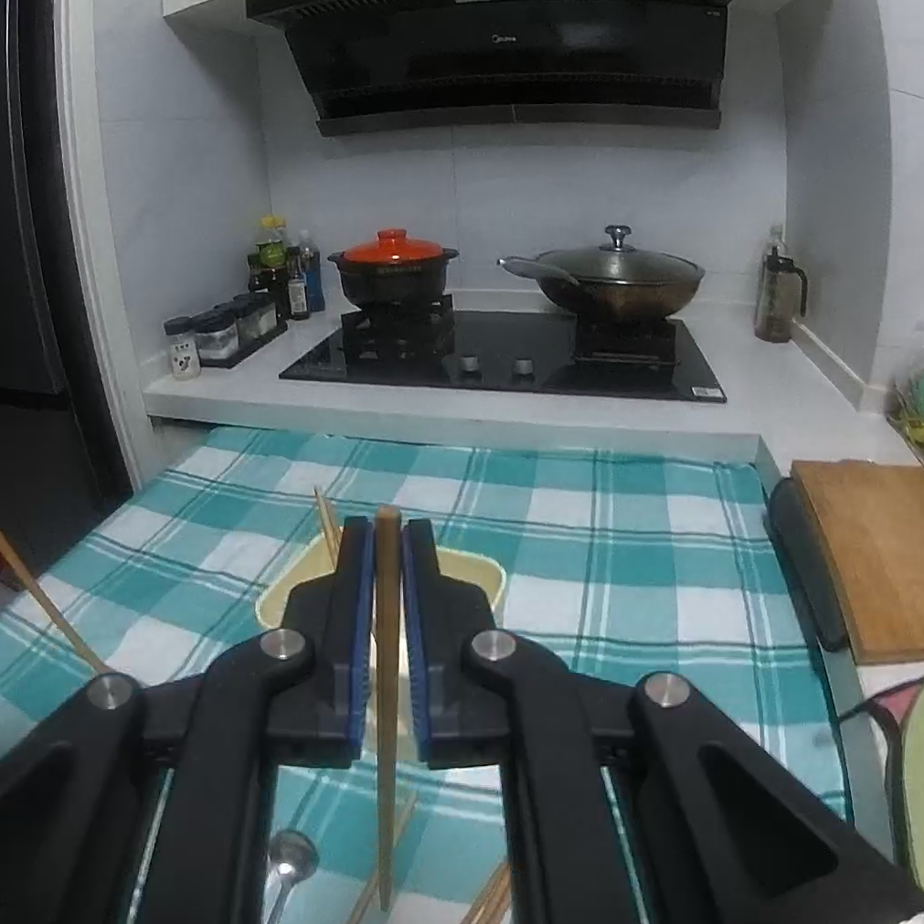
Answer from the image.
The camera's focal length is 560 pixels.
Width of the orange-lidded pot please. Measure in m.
0.206 m

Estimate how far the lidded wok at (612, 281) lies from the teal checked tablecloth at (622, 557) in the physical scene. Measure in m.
0.444 m

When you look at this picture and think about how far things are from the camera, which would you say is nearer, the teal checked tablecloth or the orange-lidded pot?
the teal checked tablecloth

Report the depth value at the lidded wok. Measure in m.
0.814 m

